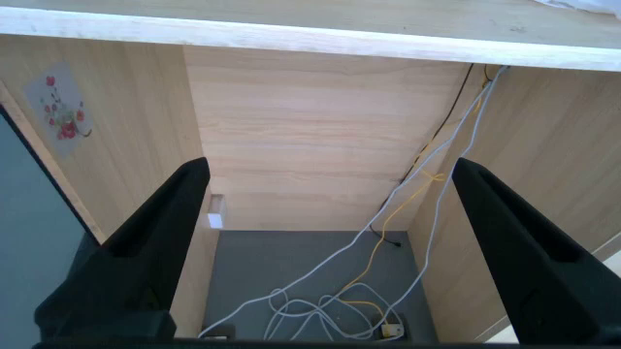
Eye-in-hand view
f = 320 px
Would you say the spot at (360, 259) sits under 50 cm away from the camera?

Nope.

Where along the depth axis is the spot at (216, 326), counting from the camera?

1.017 m.

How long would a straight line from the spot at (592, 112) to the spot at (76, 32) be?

0.738 m.

